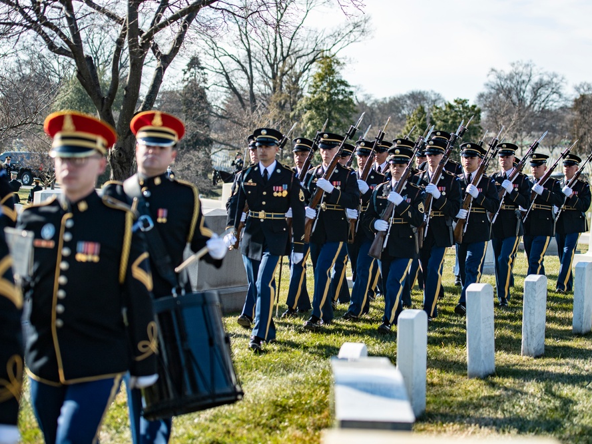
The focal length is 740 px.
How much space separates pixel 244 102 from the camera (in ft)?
131

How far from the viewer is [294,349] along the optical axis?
287 inches

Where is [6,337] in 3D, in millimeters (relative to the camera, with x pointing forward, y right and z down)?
(2691, -1055, 422)

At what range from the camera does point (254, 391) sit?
19.0 feet

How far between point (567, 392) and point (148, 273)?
168 inches

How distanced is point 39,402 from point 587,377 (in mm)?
5168

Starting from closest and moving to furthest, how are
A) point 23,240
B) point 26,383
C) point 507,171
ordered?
point 23,240 < point 26,383 < point 507,171

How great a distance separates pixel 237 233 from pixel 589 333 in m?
4.33

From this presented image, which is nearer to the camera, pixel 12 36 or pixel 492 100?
pixel 12 36

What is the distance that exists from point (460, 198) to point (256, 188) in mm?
3066

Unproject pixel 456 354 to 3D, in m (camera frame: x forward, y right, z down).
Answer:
(7.50, 1.63, 1.35)

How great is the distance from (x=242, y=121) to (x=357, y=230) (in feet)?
71.0

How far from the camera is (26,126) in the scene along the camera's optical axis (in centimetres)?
997

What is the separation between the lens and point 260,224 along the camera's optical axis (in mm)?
7543

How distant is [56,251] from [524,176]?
358 inches

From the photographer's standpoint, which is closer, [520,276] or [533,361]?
[533,361]

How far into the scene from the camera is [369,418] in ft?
8.87

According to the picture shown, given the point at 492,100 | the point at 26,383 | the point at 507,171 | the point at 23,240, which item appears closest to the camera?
the point at 23,240

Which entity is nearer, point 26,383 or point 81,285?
point 81,285

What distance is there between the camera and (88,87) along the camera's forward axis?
10559 mm

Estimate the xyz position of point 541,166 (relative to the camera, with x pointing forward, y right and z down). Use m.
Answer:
(12.17, 4.04, -0.91)

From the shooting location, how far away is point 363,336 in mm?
8062

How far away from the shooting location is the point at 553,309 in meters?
10.2
